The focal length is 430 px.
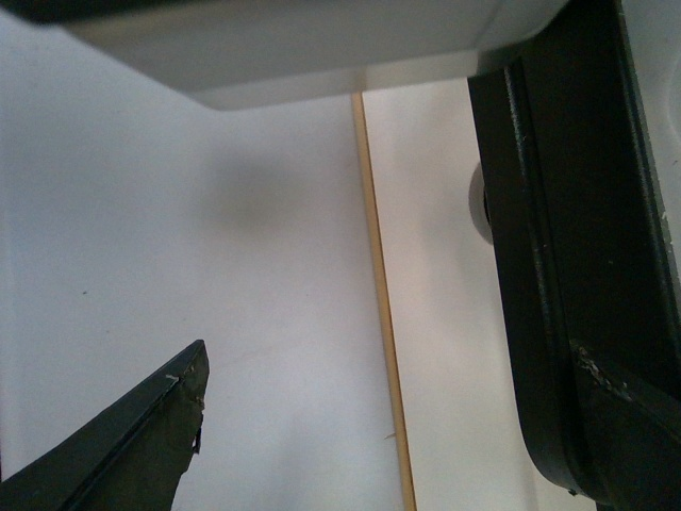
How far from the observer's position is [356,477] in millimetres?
235

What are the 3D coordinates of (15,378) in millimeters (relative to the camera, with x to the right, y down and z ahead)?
(-144, 52, 186)

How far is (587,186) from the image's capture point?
0.088 meters

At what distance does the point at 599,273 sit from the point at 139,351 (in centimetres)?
19.6

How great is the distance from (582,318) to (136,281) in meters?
0.193

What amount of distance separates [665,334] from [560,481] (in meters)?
0.041

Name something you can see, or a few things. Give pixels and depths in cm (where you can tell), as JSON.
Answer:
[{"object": "handle", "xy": [532, 244], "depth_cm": 9.4}, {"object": "dark half-round notch", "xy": [481, 208]}]

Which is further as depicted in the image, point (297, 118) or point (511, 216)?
point (297, 118)

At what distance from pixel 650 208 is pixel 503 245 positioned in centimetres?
3.0

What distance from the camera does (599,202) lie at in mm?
86

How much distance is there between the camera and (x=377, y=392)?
24.5cm

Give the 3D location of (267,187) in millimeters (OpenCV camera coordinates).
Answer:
(-41, -41, 237)

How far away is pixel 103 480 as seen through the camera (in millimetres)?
66

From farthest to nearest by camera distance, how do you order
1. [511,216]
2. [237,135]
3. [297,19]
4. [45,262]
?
1. [237,135]
2. [45,262]
3. [511,216]
4. [297,19]

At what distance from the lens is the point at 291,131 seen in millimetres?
245

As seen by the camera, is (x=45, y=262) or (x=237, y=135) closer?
(x=45, y=262)

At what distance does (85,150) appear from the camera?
0.207m

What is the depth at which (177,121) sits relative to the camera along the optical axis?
0.223 metres
